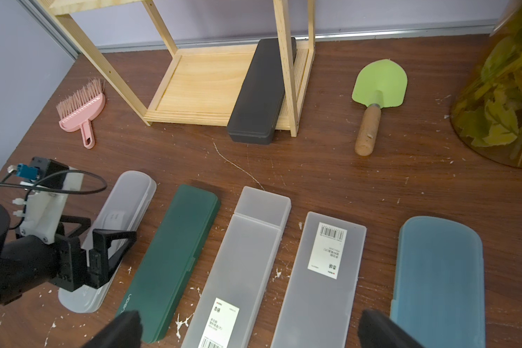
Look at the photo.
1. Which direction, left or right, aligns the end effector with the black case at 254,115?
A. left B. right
B. right
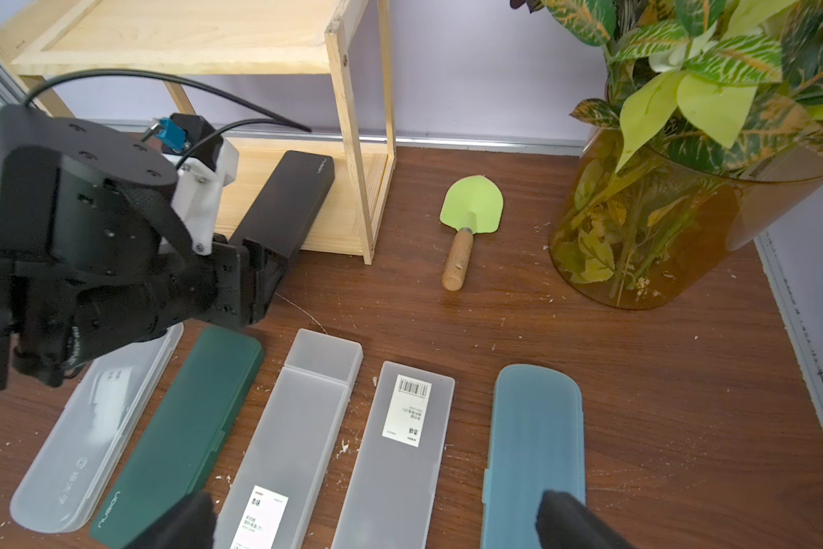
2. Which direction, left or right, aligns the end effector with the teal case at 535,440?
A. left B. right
B. right
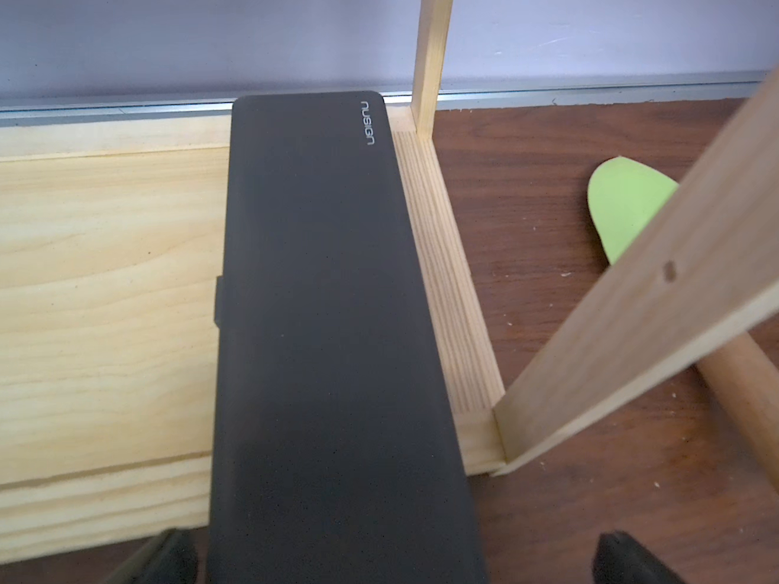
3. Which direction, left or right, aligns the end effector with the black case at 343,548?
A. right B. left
B. left
